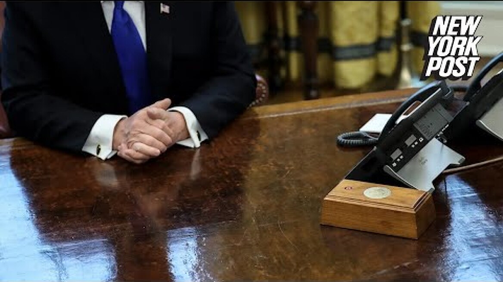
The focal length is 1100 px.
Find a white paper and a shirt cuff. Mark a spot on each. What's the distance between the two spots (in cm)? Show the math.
White paper: pixel (379, 123), depth ≈ 246.0 cm
Shirt cuff: pixel (102, 137), depth ≈ 251.3 cm
Gap in the image plane ≈ 62.5 cm
Depth gap = 251.3 − 246.0 = 5.3 cm
Straight-line distance = √(gap in the image plane² + depth gap²) = √(62.5² + 5.3²) = 62.7 cm
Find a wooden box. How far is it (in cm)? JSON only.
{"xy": [378, 209], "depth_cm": 198.9}
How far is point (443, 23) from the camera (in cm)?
209.9
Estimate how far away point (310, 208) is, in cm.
211.2
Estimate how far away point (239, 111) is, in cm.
266.5
